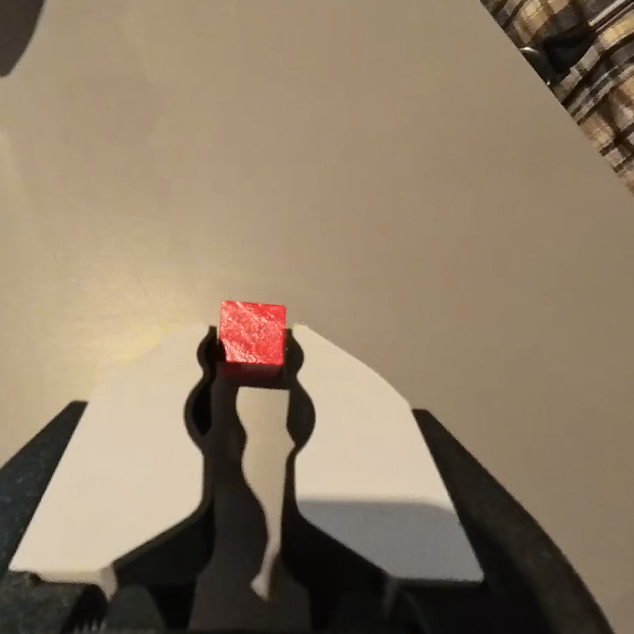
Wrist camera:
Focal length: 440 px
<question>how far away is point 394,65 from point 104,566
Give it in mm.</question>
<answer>About 216 mm apart.</answer>
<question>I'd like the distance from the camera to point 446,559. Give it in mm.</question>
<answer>Somewhere near 65 mm.</answer>
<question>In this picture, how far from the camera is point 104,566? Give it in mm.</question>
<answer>Depth: 55 mm.</answer>
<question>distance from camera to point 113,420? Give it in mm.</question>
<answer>It's roughly 82 mm from the lens.</answer>
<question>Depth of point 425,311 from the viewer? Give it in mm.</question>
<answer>About 171 mm.</answer>
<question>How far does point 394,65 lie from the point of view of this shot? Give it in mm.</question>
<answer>It's 209 mm away.</answer>
